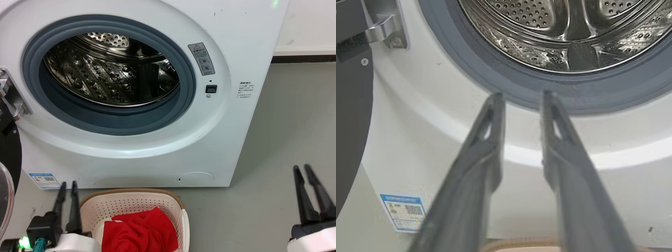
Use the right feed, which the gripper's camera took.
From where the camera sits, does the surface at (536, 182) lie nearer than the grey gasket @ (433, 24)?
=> No
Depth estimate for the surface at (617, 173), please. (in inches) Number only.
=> 16.2
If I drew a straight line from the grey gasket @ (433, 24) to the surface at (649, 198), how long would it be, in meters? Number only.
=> 0.379
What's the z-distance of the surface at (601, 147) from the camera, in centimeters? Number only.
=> 41.1
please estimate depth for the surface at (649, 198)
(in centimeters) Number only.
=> 44.3
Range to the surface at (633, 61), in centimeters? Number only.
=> 39.1
